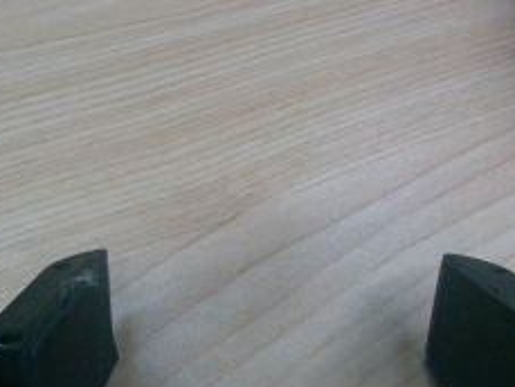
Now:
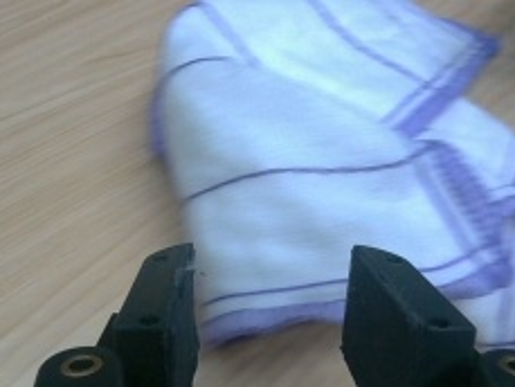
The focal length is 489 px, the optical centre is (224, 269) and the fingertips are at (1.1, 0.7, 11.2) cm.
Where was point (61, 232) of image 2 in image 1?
[425, 103]
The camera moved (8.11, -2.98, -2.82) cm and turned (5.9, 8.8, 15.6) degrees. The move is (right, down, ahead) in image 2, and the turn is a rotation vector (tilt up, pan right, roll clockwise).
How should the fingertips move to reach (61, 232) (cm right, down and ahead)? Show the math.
Same point in image 1: (425, 103)
Lens distortion: small
Without the rotation = (425, 103) rotated by (-5.9, -8.8, -15.6) degrees = (297, 128)
Shift in x = 297 - 61 = 236 px
Pixels from centre = 297 - 224 = 73 px
Depth = (focal length * move right - pixels from centre * move ahead) / shift = (489 * 8.11 - 73 * (-2.82)) / 236 = (3965.79 - (-205.86)) / 236 = 4171.65 / 236 = 17.7 cm
Right of the camera = (x - centre x) * depth / focal length = (61 - 224) * 17.7 / 489 = -5.9 cm
Down from the camera = (y - centre y) * depth / focal length = (232 - 269) * 17.7 / 489 = -1.3 cm
Offset = (right, down, depth) - fingertips = (-5.9, -1.3, 17.7) - (1.1, 0.7, 11.2) = (-7.0, -2.0, 6.5) cm
Would the fingertips close on that exact spot? no
